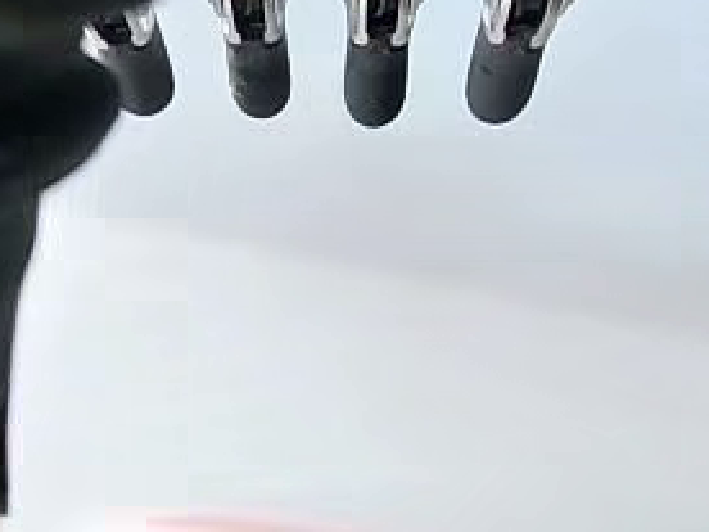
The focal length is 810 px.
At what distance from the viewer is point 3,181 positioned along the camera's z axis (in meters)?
0.074

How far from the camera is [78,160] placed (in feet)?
0.293

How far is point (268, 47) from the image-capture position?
204mm

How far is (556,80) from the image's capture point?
1118 millimetres
